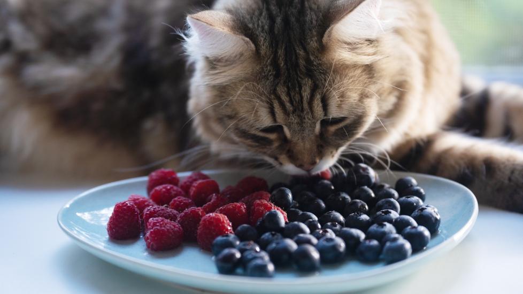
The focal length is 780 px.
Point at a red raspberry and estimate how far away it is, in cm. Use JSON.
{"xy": [163, 234], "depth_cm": 39.9}
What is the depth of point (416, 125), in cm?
53.3
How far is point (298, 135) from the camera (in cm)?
45.7
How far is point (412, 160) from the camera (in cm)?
53.2
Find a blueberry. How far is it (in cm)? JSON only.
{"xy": [396, 250], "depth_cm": 37.3}
